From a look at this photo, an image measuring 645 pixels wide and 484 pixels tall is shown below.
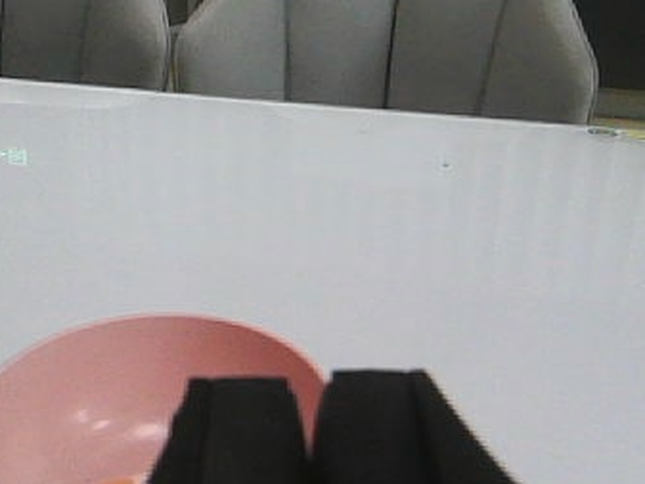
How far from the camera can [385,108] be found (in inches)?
46.48

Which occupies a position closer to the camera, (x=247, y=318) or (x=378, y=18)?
(x=247, y=318)

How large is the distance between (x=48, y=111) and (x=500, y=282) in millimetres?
458

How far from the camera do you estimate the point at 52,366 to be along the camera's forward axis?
0.39 meters

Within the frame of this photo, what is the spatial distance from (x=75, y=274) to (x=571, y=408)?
0.969 feet

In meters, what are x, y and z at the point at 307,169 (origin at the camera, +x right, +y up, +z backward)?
(-0.012, 0.058, -0.743)

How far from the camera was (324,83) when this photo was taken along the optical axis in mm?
1163

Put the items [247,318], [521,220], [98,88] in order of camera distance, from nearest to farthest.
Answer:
[247,318], [521,220], [98,88]

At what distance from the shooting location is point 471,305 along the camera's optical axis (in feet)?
1.84

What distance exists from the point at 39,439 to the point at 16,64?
3.032 feet

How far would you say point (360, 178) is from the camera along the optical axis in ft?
2.39

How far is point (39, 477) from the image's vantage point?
0.38 m

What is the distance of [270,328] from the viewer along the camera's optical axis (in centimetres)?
52.4

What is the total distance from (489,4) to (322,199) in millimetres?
524

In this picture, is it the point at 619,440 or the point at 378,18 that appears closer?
the point at 619,440

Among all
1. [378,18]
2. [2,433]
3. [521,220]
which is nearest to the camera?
[2,433]

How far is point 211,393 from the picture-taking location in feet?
0.36

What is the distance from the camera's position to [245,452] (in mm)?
99

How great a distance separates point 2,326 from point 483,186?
380mm

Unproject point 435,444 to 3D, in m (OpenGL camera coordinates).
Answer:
(0.012, -0.021, -0.098)

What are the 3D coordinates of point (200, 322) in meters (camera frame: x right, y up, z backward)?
(-0.054, -0.036, -0.417)

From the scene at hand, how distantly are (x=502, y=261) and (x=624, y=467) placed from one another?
20.1 centimetres
